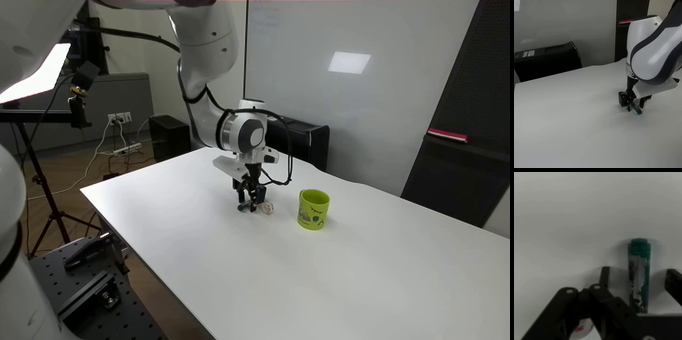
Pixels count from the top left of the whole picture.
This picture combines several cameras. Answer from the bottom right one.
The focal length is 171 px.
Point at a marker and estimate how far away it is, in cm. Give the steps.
Location: (639, 274)
Edge pixels: (628, 275), (649, 275)
Span in pixels = 649 - 628 = 21 px
True span ≈ 1.8 cm
Depth = focal length × true span / span in pixels = 171 × 1.8 / 21 = 14.7 cm
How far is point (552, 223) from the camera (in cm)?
15.2
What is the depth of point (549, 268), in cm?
16.6
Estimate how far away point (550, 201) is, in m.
0.15
